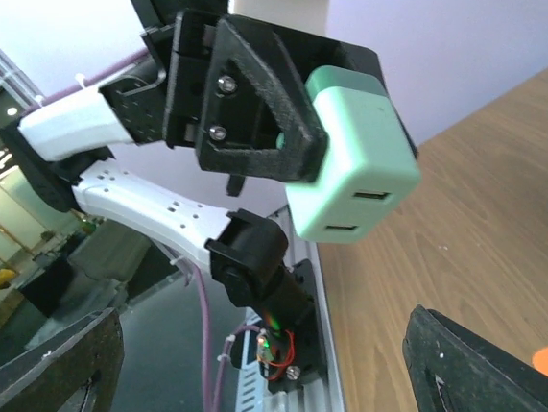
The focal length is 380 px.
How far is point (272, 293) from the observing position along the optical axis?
0.424 meters

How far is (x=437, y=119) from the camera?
655 mm

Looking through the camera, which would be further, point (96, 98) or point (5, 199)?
point (5, 199)

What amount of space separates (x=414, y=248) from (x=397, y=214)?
8.0 centimetres

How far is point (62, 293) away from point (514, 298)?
373.4 centimetres

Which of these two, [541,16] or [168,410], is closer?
[168,410]

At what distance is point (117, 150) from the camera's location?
0.702 metres

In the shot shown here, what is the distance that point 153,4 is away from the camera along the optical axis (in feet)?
0.770

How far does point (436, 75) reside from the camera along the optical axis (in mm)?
624

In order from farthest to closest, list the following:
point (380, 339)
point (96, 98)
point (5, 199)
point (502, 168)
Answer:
1. point (5, 199)
2. point (502, 168)
3. point (380, 339)
4. point (96, 98)

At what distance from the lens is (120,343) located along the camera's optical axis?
0.310 ft

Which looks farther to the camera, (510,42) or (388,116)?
(510,42)

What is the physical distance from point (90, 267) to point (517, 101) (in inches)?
116.81

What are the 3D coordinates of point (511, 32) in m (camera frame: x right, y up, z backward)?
(0.373, 0.274, -0.593)

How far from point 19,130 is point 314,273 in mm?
397

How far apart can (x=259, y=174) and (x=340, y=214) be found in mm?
32

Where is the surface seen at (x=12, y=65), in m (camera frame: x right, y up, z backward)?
(-0.434, 0.233, -0.603)

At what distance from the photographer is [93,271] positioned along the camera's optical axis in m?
2.846

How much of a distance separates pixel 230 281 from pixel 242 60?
30.9cm

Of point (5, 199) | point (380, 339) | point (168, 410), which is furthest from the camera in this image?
point (5, 199)

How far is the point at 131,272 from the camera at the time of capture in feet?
10.088

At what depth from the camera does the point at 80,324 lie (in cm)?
8.2

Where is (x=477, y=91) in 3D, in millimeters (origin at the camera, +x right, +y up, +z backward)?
(341, 192, -632)
